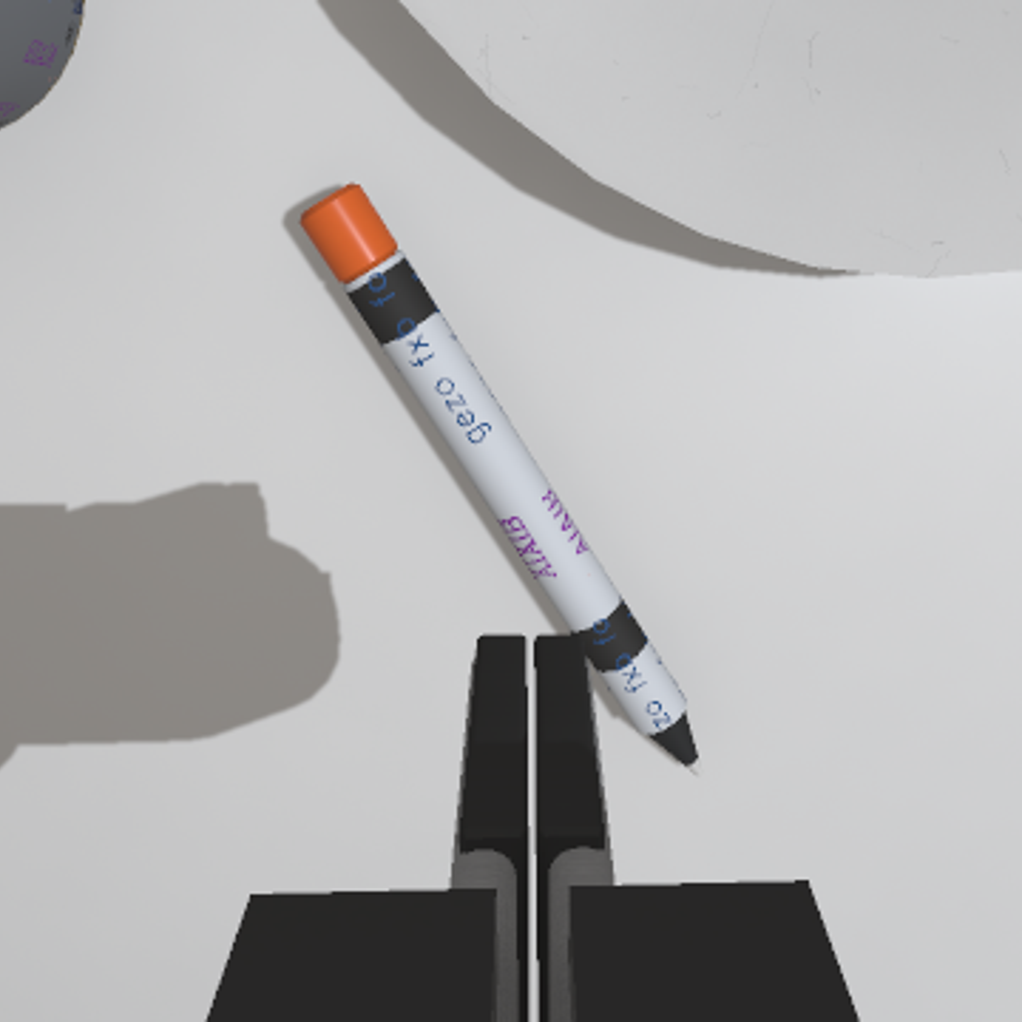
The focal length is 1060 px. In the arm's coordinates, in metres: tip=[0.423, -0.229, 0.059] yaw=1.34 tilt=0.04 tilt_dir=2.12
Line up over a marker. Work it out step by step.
Marker: at (498, 461)
Going straight down, the gripper lands at: (515, 494)
Offset right in the picture ≈ -0.004 m
Offset up in the picture ≈ 0.006 m
Picture right, in the arm's axes = (cos(yaw), sin(yaw)) = (cos(1.34), sin(1.34)) = (0.229, 0.973)
Picture up, in the arm's axes = (-sin(yaw), cos(yaw)) = (-0.973, 0.229)
Move = offset right · picture right + offset up · picture up = -0.004 · (0.229, 0.973) + 0.006 · (-0.973, 0.229) = (-0.007, -0.003) m
Goal = tip + move = (0.423, -0.229) + (-0.007, -0.003) = (0.416, -0.232) m
Distance to move = √((-0.007)² + (-0.003)²) = 0.008 m
Lined up before the move (within 0.02 m)? 0.008 < 0.02, so yes
